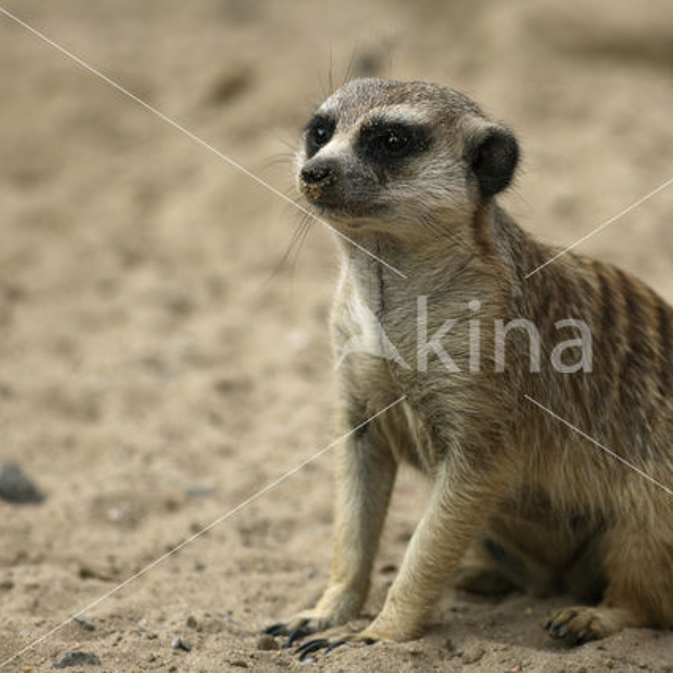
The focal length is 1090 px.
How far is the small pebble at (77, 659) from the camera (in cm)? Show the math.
Endpoints: (52, 663), (100, 659)
Actual size ~ 12.5 cm
Apparent size = sqrt((100 - 52)**2 + (663 - 659)**2) = 48 px
Distance from the camera = focal length * actual size / apparent size = 1090 * 12.5 / 48 = 283.9 cm
